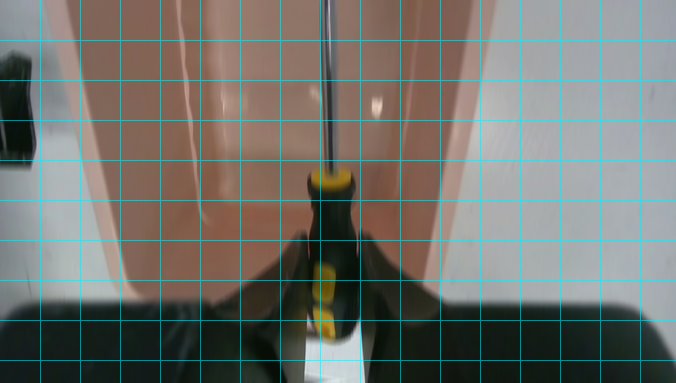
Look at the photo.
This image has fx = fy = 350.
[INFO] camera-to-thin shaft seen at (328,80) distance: 118 millimetres
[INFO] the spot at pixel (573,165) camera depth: 330 millimetres
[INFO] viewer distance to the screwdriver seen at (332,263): 133 millimetres
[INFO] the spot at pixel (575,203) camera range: 345 millimetres
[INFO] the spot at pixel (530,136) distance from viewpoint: 321 millimetres
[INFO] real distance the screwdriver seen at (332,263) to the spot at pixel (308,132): 211 millimetres
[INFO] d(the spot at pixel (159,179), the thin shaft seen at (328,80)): 189 millimetres
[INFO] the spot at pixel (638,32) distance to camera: 285 millimetres
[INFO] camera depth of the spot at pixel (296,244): 122 millimetres
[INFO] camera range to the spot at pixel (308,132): 325 millimetres
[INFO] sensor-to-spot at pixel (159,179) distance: 253 millimetres
